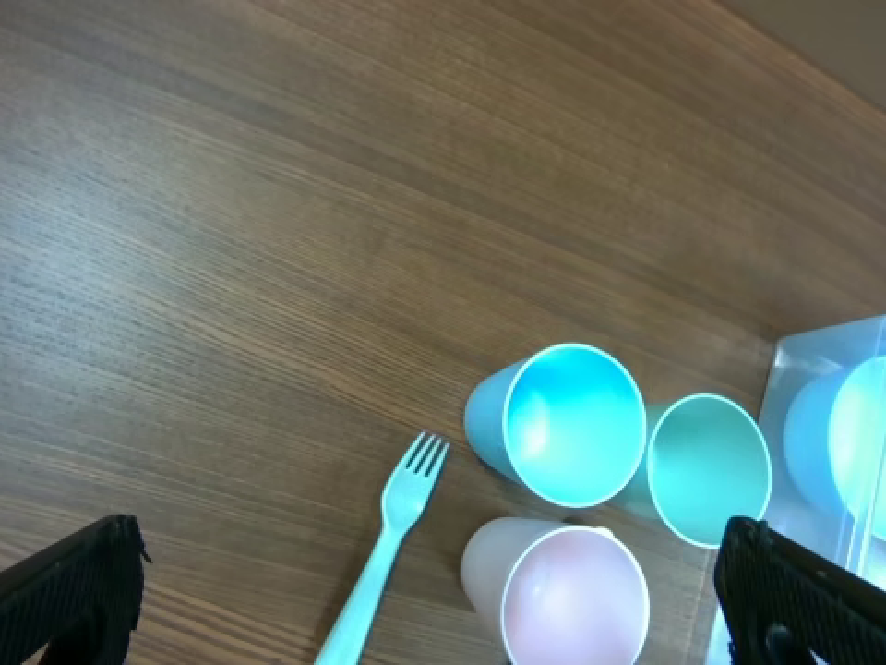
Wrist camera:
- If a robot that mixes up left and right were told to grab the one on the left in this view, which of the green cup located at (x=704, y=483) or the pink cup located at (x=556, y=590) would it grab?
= the green cup
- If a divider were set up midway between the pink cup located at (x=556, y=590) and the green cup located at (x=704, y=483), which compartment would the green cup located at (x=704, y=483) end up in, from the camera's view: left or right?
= right
